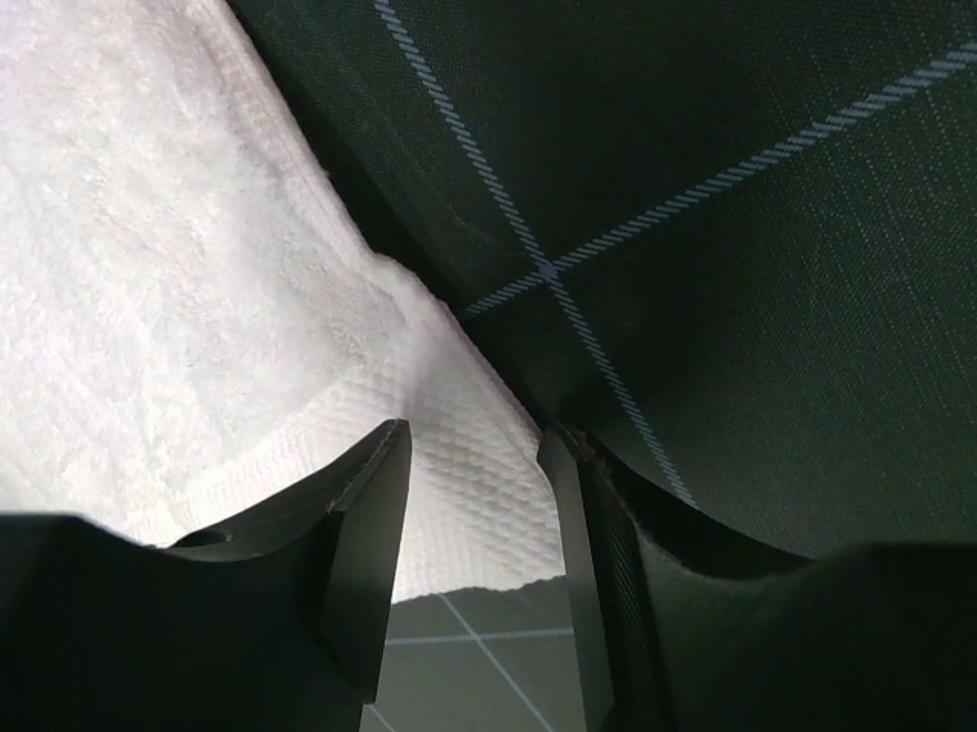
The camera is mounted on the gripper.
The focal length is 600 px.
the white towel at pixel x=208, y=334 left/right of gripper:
Left
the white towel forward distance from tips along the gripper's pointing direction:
3.9 cm
